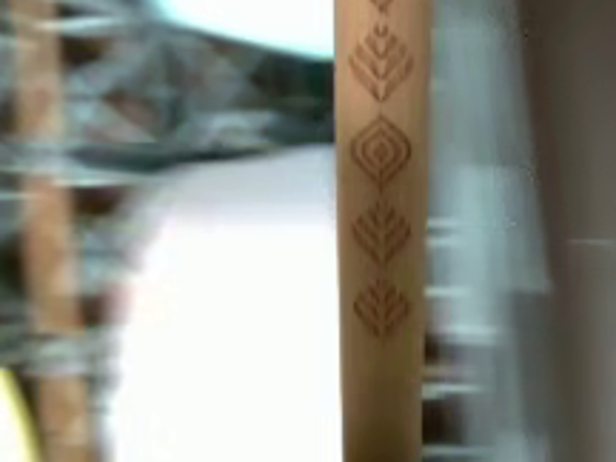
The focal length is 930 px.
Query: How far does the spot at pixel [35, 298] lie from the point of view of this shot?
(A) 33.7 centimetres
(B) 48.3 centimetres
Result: (A) 33.7 centimetres
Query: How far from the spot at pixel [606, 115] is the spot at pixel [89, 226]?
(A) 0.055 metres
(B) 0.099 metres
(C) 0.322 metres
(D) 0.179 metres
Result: (D) 0.179 metres
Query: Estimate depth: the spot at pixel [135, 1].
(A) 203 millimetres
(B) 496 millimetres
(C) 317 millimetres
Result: (C) 317 millimetres
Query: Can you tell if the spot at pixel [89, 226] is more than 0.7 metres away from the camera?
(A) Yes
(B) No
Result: (B) No
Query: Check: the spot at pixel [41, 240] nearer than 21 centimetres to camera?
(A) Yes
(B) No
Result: (B) No
